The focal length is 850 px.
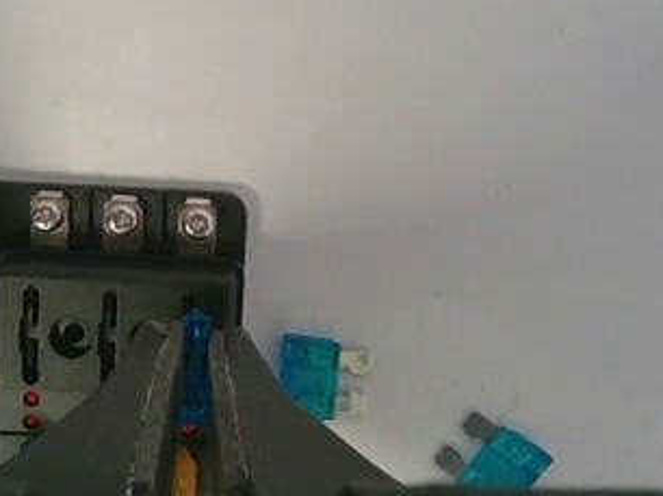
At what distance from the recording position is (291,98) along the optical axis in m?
0.172

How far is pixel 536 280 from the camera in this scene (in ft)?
0.606

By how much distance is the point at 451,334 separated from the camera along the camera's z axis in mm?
184

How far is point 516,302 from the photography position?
0.606 feet

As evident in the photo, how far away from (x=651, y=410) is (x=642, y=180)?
0.162 ft

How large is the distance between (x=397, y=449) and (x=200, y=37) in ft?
0.314

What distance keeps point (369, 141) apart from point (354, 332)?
4.0 cm

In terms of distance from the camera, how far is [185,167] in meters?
0.171

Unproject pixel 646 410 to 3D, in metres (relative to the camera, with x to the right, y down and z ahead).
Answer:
(0.066, 0.035, 0.192)

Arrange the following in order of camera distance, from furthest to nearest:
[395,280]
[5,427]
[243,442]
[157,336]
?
[395,280] > [5,427] > [157,336] > [243,442]

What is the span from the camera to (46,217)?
0.529 feet

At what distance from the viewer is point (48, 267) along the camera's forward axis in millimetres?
152

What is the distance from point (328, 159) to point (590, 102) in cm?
5.4

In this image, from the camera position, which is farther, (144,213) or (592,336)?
(592,336)

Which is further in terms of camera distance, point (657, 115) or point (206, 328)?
point (657, 115)

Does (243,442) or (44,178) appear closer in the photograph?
(243,442)

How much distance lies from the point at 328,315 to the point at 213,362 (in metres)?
0.057

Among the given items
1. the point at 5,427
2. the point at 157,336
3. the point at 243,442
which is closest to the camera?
the point at 243,442

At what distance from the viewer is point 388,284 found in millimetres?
181

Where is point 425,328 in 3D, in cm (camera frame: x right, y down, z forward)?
(1.9, 1.7, 18.3)

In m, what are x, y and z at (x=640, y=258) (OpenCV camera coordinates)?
(0.063, 0.002, 0.187)

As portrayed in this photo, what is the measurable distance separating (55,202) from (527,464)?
0.112 m

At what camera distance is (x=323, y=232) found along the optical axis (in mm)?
177
